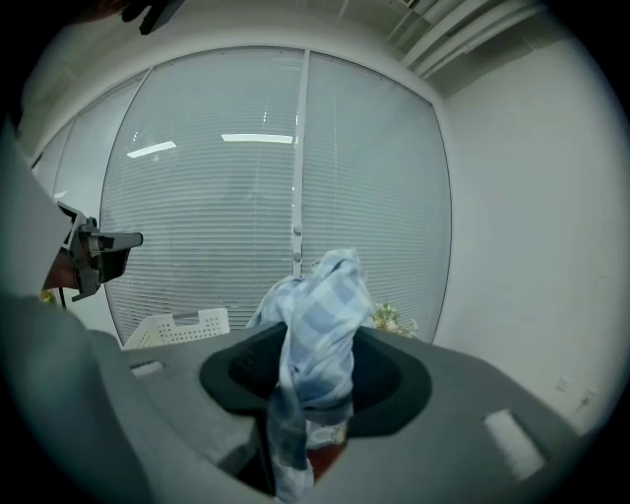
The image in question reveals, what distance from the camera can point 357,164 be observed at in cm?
65.5

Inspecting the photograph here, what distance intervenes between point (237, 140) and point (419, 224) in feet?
3.473

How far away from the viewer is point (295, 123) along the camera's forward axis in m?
0.565

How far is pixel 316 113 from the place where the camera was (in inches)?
22.77

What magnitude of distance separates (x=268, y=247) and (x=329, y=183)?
15.19 inches

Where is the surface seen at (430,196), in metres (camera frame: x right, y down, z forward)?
(0.747, -0.355, 0.803)

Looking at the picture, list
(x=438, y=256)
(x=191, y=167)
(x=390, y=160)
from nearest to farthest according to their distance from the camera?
(x=191, y=167), (x=390, y=160), (x=438, y=256)

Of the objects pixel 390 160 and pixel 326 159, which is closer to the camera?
pixel 326 159

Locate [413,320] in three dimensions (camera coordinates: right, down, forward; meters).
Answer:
(0.662, 0.478, 0.852)

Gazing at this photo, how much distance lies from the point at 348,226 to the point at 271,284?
0.432 m

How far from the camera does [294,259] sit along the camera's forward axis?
2.005ft

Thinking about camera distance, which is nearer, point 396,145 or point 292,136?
point 292,136

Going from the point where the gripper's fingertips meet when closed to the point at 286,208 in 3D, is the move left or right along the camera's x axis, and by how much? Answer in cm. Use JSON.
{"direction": "left", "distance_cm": 11.8}

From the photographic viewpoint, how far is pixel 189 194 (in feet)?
1.598

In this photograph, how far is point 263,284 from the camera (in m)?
0.606

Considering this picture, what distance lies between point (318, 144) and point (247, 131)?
12.89 inches

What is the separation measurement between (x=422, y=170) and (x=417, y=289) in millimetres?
773

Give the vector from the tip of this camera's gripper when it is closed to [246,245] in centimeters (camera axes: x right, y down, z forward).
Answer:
(-28.1, -7.3, 46.8)

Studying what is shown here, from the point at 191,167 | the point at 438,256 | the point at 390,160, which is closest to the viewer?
the point at 191,167

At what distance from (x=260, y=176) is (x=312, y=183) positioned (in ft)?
0.732

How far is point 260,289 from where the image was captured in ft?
1.984

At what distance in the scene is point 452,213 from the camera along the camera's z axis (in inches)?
34.62

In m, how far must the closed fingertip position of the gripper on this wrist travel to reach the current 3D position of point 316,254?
0.533

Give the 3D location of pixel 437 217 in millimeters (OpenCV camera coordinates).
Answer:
(818, -227, 832)

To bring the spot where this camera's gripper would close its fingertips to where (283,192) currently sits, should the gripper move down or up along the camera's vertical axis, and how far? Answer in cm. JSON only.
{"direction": "up", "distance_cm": 29.6}

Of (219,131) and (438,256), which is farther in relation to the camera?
(438,256)

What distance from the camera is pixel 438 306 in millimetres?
926
